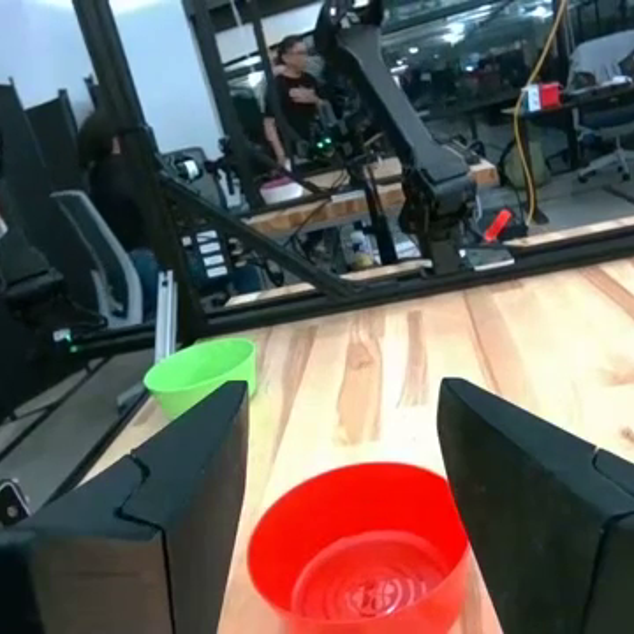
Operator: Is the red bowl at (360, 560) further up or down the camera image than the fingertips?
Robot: In the camera image, the red bowl at (360, 560) appears further down.
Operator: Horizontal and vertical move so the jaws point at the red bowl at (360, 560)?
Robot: It needs 2.4 centimeters to the right and 20.2 centimeters down.
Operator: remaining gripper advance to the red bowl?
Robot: About 17.4 centimeters, forward only.
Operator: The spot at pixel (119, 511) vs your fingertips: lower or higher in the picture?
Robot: In the picture, the spot at pixel (119, 511) appears lower than the fingertips.
